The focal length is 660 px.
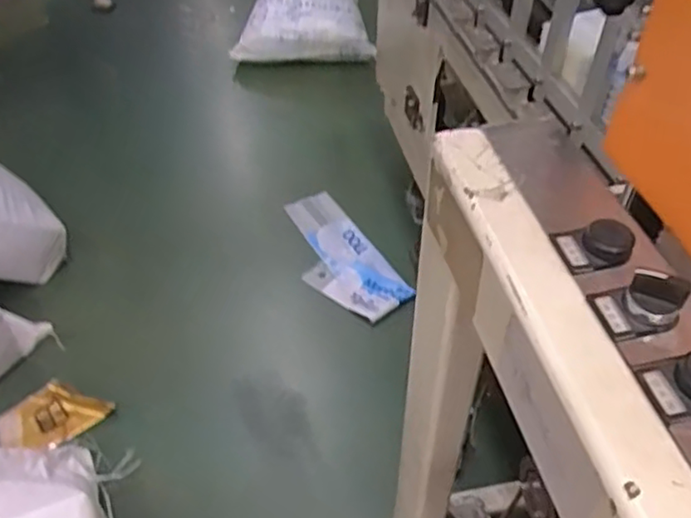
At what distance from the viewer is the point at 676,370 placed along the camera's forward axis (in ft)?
1.06

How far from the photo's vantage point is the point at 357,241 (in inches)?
64.83

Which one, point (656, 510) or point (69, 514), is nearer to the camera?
point (656, 510)

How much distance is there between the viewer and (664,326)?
13.82 inches

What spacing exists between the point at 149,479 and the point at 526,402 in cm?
98.6

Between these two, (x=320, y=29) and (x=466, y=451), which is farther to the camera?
(x=320, y=29)

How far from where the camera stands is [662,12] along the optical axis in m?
0.37

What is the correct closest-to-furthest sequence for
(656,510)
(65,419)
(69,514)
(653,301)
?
(656,510)
(653,301)
(69,514)
(65,419)

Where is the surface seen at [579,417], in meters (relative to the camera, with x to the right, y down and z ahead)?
(0.113, 0.077, 0.317)

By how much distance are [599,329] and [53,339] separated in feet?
4.26

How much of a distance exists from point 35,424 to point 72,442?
4.30 inches

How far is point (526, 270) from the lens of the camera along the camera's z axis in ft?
1.25

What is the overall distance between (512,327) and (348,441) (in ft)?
3.15

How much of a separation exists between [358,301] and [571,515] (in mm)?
1182

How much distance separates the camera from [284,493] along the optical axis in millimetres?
1231

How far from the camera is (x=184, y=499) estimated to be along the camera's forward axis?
46.77 inches

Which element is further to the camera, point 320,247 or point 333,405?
point 320,247

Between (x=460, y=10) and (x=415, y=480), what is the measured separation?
2.507 ft

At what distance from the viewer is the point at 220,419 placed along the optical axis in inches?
50.33

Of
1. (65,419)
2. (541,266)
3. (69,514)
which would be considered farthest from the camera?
(65,419)

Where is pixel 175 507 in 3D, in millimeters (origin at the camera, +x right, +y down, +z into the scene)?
(-305, 447, 1180)

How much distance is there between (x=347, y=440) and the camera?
1281mm

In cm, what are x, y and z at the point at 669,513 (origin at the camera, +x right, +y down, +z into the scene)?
(13.9, 10.9, 28.0)
